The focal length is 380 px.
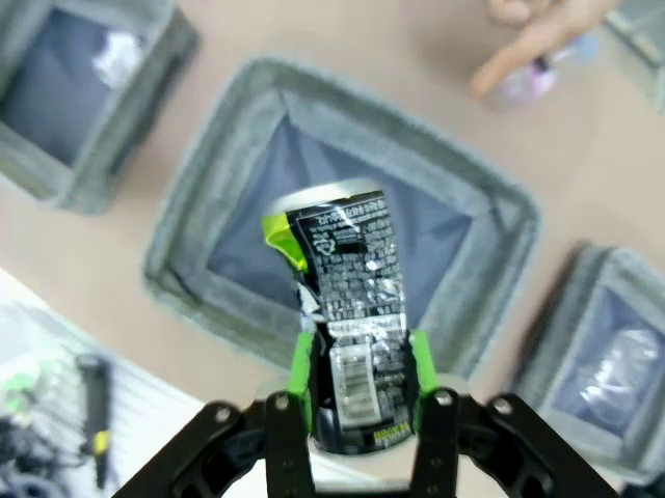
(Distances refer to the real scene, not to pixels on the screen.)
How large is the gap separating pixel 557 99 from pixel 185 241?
42.5cm

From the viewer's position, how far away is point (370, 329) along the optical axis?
13.1 cm

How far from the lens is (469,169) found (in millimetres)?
309

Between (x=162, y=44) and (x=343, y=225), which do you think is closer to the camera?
(x=343, y=225)

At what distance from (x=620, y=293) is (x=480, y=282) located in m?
0.211

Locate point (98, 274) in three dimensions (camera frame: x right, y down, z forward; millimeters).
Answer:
(-240, 17, 346)

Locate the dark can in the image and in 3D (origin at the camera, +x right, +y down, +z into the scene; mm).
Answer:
(343, 250), at (5, -3, 129)

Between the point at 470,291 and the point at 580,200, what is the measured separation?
7.08 inches

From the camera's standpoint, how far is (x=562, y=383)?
37.0 cm

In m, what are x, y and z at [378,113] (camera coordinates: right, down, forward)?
(0.040, -0.117, 0.294)

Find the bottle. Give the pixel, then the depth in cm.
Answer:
(540, 76), 30.2 cm

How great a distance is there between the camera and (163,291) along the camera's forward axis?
0.948 ft

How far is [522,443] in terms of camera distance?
0.270 ft

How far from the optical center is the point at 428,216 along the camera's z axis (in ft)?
1.155

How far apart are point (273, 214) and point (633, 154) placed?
0.485 metres

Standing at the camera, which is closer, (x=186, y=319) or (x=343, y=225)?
(x=343, y=225)

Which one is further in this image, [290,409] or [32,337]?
[32,337]

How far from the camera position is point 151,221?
34.5 centimetres

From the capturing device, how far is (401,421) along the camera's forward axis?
0.439 feet
